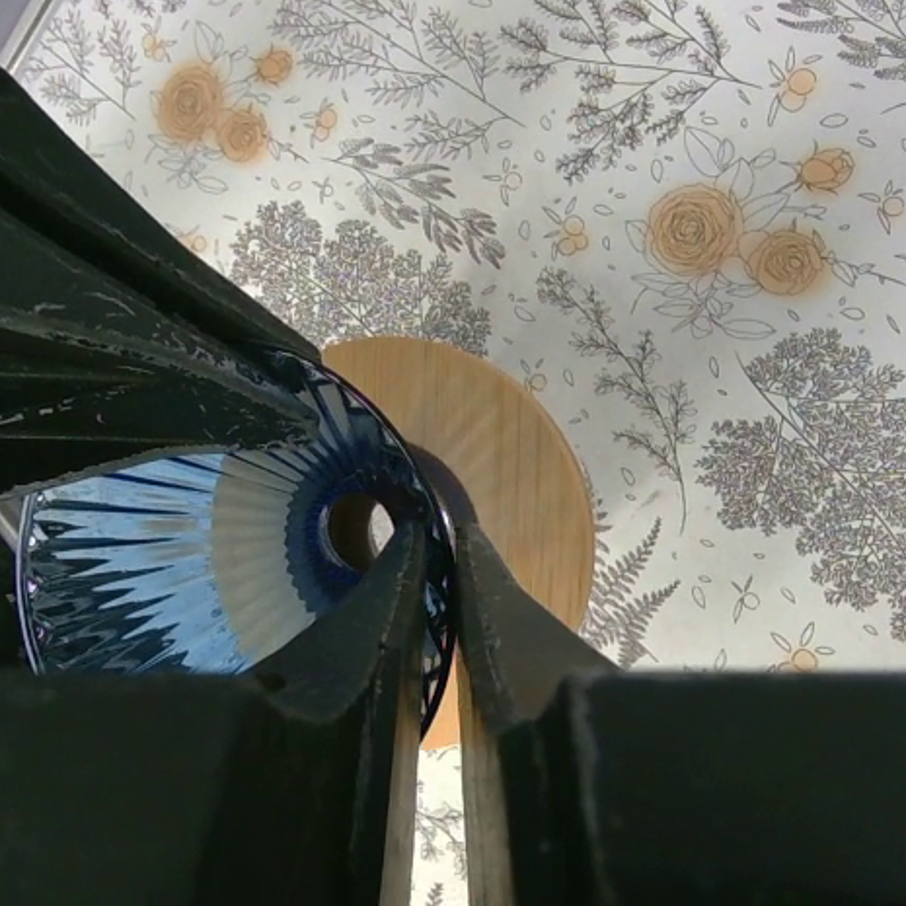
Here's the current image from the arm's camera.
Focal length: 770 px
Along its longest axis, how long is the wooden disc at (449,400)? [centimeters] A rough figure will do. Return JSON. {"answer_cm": 8}
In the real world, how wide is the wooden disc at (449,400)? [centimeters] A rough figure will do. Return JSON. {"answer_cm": 3}
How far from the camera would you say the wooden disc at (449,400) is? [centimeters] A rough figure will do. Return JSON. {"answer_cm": 21}
